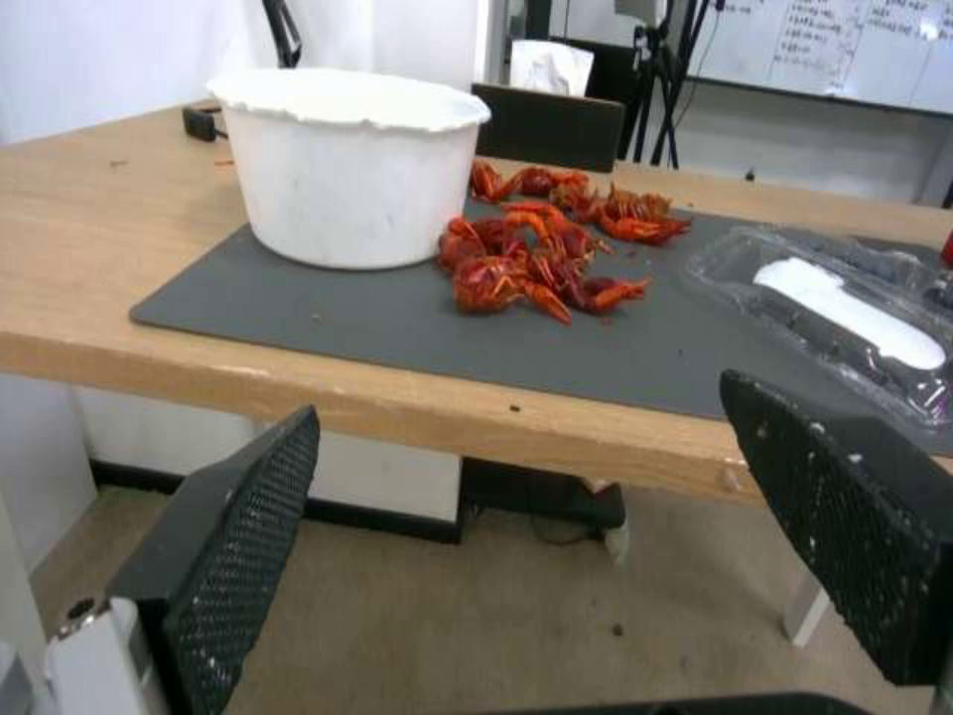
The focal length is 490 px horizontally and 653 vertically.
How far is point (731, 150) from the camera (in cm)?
275.5
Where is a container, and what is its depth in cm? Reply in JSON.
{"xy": [352, 160], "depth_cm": 33.0}
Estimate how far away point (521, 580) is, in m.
1.160
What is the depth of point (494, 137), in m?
0.727
